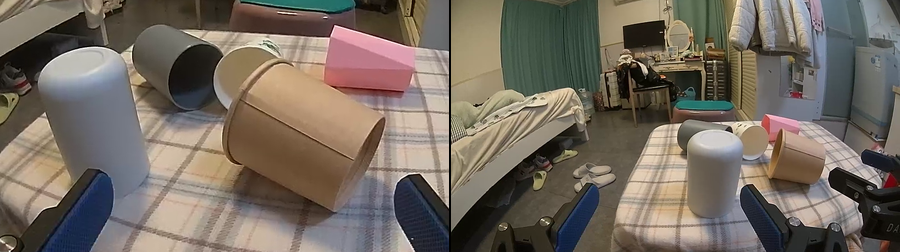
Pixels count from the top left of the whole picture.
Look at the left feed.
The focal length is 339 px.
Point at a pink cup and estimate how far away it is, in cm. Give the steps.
Position in the image: (368, 59)
Edge pixels: (363, 89), (376, 36)
Size in the image = √((376 - 363)² + (89 - 36)²) = 55 px
True size ≈ 6.0 cm
Distance = focal length × true size / size in the image = 339 × 6.0 / 55 = 37.0 cm
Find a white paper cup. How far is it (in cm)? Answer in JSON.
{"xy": [237, 67], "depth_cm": 31.5}
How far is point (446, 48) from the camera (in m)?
1.166
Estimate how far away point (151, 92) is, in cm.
37.6
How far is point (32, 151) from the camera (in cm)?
27.7
